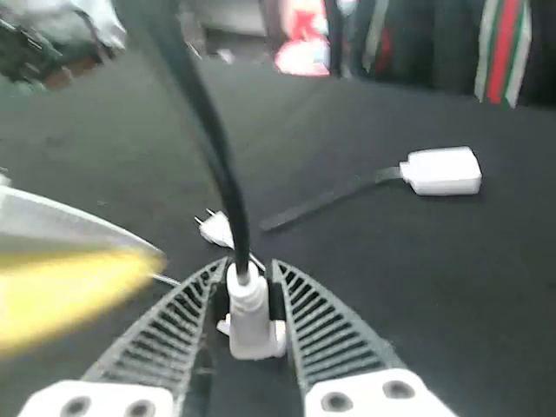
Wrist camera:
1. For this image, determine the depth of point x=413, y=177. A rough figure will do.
32 cm.
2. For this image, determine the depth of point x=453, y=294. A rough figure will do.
25 cm.
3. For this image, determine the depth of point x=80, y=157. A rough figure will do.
42 cm.
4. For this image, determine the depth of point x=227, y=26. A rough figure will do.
233 cm.
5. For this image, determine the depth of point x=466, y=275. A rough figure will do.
25 cm.
